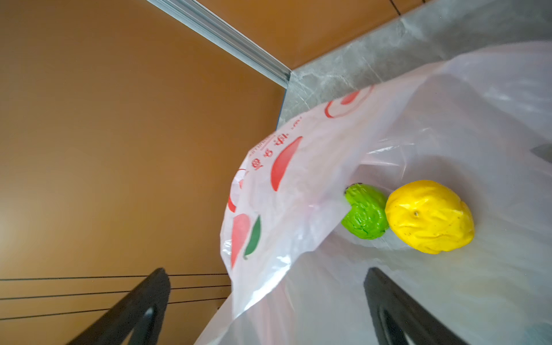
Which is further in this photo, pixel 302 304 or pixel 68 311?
pixel 68 311

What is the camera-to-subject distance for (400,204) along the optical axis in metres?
0.208

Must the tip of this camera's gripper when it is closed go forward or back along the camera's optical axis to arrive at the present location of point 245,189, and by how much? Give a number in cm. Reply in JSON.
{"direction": "forward", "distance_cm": 13.6}

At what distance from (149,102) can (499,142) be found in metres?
0.601

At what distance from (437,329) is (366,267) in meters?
0.253

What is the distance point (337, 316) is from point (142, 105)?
0.556 metres

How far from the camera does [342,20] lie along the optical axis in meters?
0.404

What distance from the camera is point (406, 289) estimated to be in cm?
23.9

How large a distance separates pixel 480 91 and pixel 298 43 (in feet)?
1.287

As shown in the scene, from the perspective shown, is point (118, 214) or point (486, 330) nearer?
point (486, 330)

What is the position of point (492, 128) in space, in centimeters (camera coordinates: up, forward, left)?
(3.9, 21.2, -24.5)

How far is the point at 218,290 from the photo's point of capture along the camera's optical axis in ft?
1.955

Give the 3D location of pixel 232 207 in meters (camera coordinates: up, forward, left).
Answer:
(-0.046, 0.237, 0.046)

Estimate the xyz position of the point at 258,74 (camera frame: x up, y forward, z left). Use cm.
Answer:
(26.8, 60.2, 3.5)

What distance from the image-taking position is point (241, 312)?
0.152 metres

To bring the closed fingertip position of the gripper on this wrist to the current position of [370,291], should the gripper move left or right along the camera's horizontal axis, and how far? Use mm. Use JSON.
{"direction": "right", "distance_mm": 49}

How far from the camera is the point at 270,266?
149 millimetres

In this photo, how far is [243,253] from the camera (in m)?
0.180

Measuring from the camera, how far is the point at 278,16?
440mm

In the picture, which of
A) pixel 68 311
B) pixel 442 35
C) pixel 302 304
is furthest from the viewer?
pixel 68 311

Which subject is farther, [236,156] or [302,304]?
[236,156]

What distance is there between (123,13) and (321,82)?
461 millimetres

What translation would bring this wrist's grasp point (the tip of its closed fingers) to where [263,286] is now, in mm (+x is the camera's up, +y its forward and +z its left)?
(-35, 54, 3)

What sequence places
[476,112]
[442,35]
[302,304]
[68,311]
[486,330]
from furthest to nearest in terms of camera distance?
1. [68,311]
2. [302,304]
3. [442,35]
4. [476,112]
5. [486,330]

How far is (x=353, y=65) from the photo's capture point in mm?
393

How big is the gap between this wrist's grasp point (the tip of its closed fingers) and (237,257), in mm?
99

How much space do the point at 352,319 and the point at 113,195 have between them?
52.4cm
